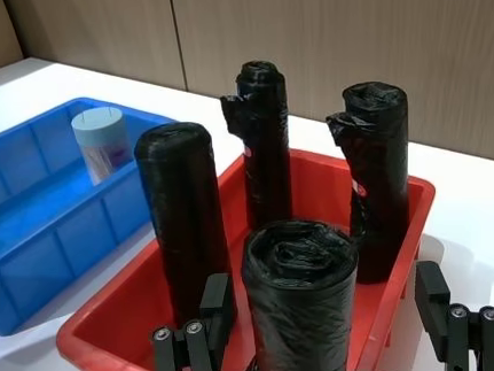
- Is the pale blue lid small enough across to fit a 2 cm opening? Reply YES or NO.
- NO
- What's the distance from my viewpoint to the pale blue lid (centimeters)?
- roughly 44.9 cm
